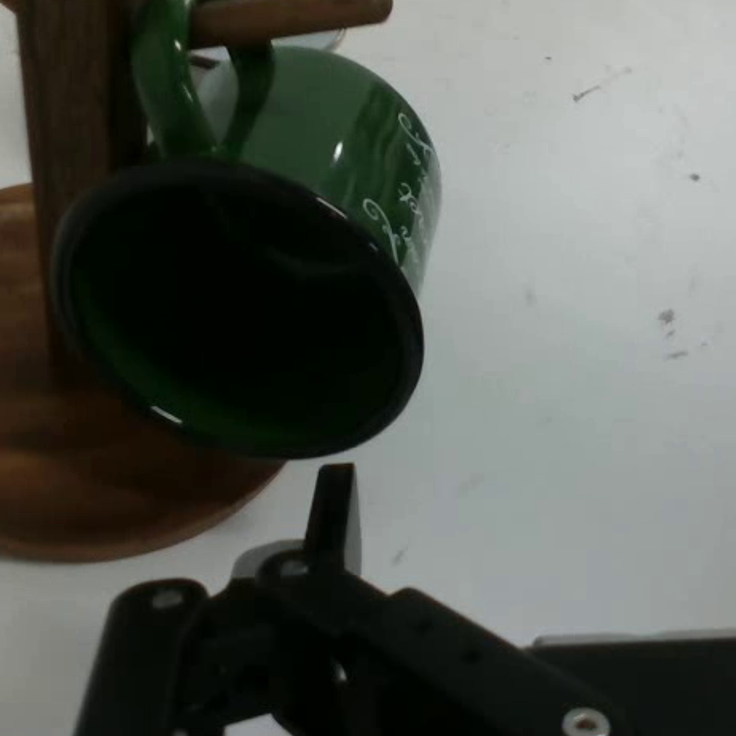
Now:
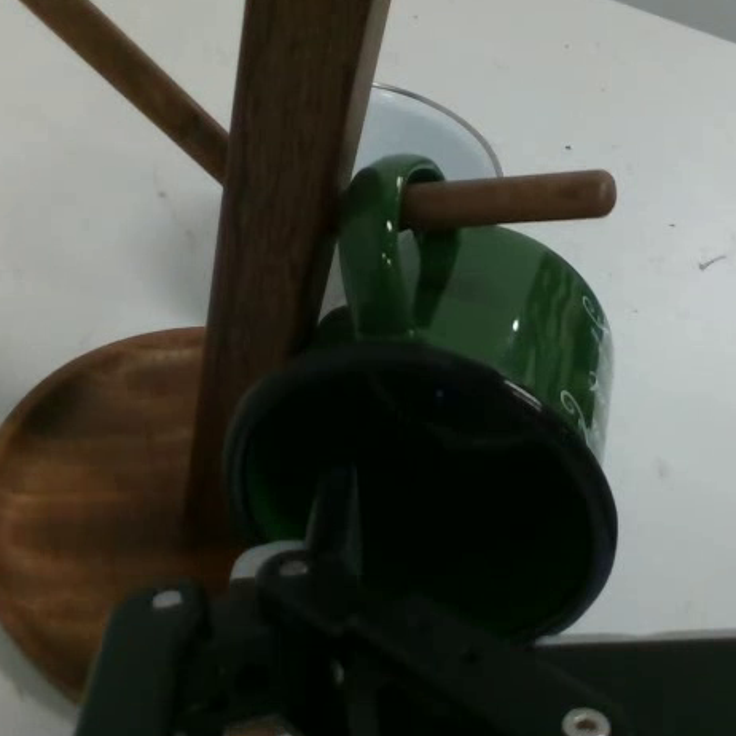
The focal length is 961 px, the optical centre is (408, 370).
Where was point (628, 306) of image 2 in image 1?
[500, 141]
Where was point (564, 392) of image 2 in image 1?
[369, 202]
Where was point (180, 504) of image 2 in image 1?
[48, 350]
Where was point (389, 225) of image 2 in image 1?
[178, 44]
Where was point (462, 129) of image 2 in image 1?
out of view
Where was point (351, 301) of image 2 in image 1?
[153, 125]
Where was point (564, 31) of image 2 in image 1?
out of view
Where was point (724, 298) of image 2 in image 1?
[596, 128]
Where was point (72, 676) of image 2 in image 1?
out of view
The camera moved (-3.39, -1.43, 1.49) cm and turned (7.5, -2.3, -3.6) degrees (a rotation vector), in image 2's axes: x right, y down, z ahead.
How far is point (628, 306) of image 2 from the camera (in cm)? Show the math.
Same point in image 1: (500, 141)
Lens distortion: small
Corrected for the turn = (500, 141) rotated by (-7.5, 2.3, 3.6) degrees = (547, 277)
Shift in x = 547 - 628 = -81 px
Pixels from centre = 547 - 408 = 139 px
Depth = (focal length * move right - pixels from centre * move ahead) / shift = (961 * (-3.39) - 139 * 1.49) / (-81) = (-3257.79 - 207.11) / (-81) = -3464.9 / (-81) = 42.8 cm
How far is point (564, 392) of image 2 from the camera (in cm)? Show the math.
Same point in image 1: (369, 202)
Lens distortion: small
Corrected for the turn = (369, 202) rotated by (-7.5, 2.3, 3.6) degrees = (414, 329)
Shift in x = 414 - 564 = -150 px
Pixels from centre = 414 - 408 = 6 px
Depth = (focal length * move right - pixels from centre * move ahead) / shift = (961 * (-3.39) - 6 * 1.49) / (-150) = (-3257.79 - 8.94) / (-150) = -3266.73 / (-150) = 21.8 cm
